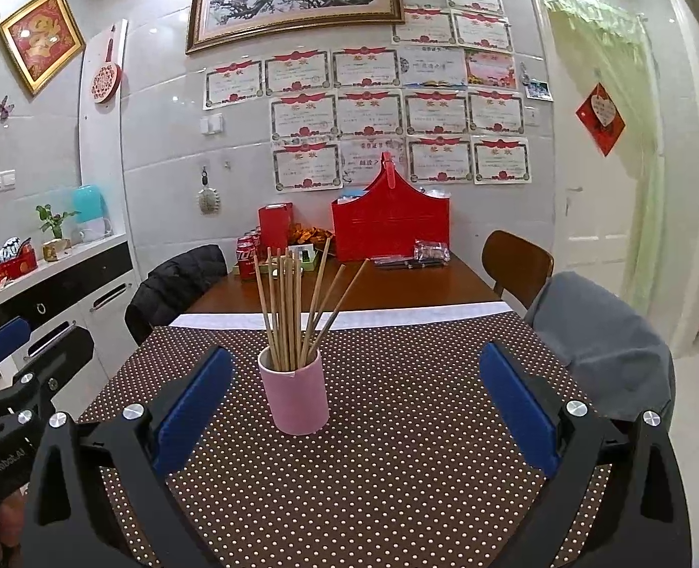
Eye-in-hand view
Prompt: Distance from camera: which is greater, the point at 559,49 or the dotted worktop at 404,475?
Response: the point at 559,49

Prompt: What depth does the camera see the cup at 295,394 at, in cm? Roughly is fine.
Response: around 36 cm

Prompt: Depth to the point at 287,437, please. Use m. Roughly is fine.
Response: around 0.38 m

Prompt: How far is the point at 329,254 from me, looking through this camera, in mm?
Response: around 1182 mm

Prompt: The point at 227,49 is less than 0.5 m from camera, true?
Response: no

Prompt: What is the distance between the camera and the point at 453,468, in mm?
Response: around 308 mm

